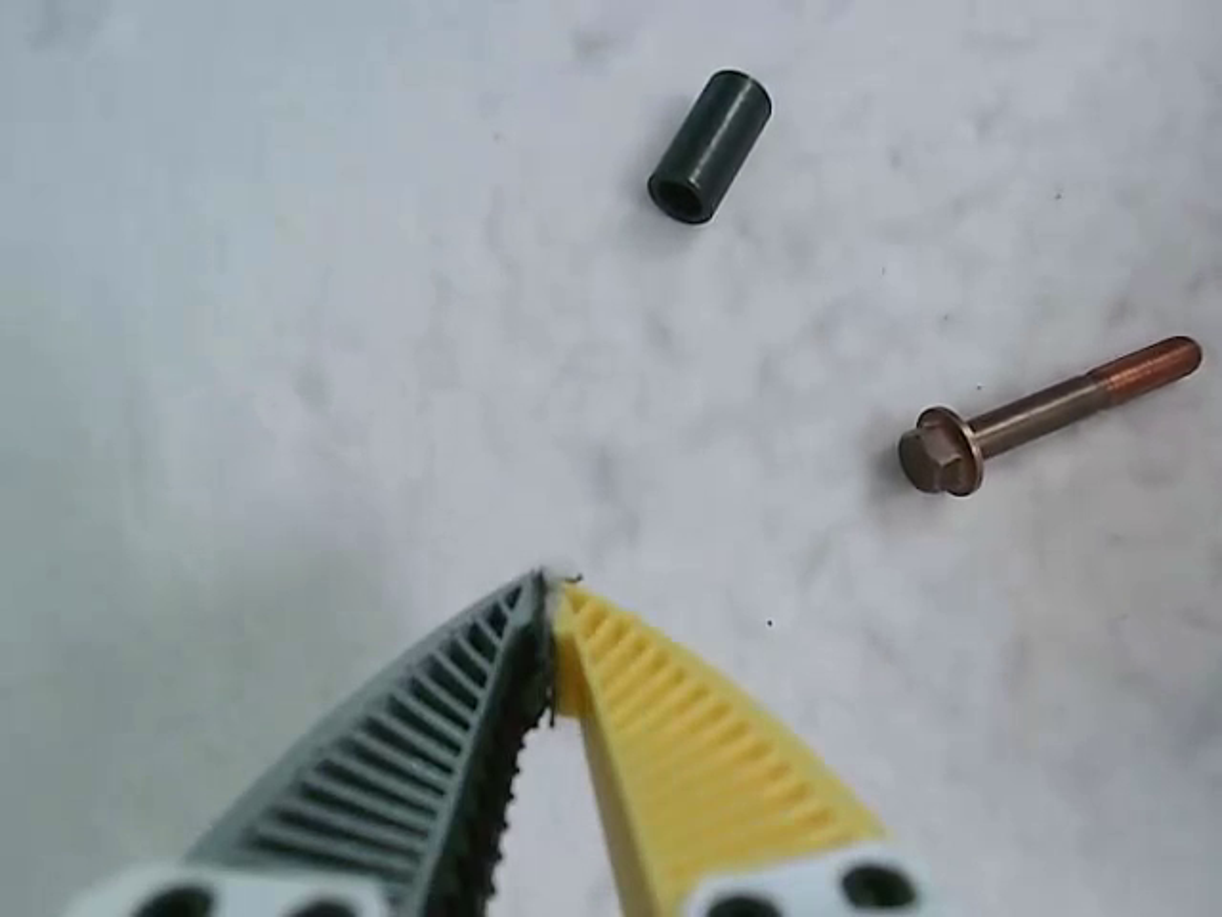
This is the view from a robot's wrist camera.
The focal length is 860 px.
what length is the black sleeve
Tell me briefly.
Somewhere around 1.4 in.
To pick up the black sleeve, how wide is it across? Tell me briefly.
0.6 in
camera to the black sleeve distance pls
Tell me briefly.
About 7.4 in from the camera.
